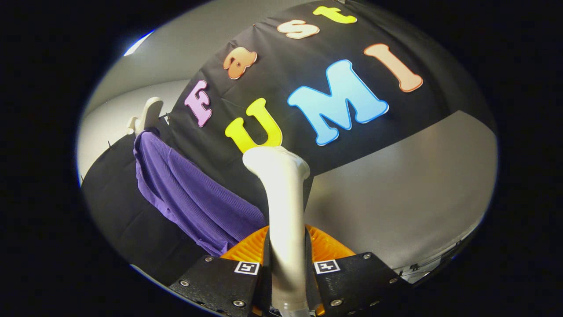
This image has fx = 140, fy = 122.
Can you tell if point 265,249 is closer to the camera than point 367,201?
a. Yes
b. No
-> a.
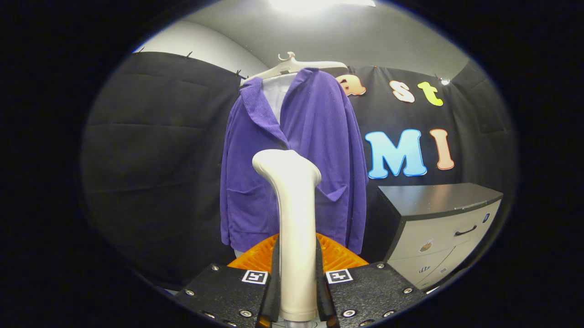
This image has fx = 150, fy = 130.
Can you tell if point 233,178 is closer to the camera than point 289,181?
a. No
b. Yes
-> a.
